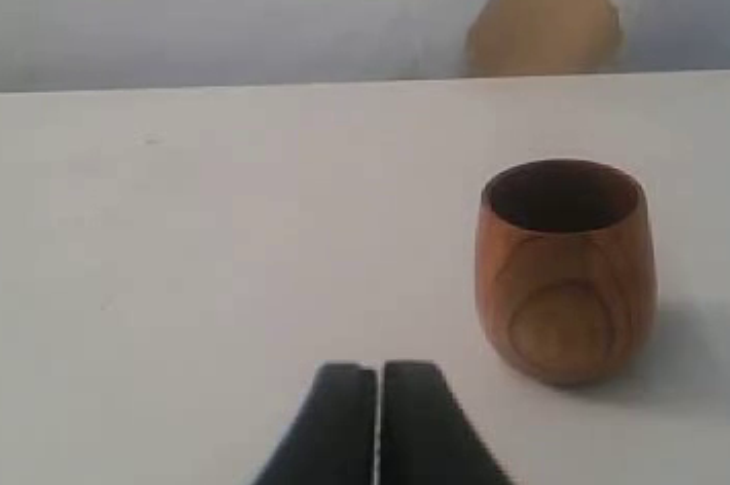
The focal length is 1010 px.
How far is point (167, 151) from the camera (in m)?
0.681
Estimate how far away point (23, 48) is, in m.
0.826
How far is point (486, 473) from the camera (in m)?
0.090
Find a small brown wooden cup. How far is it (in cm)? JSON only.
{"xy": [566, 268], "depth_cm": 38.8}
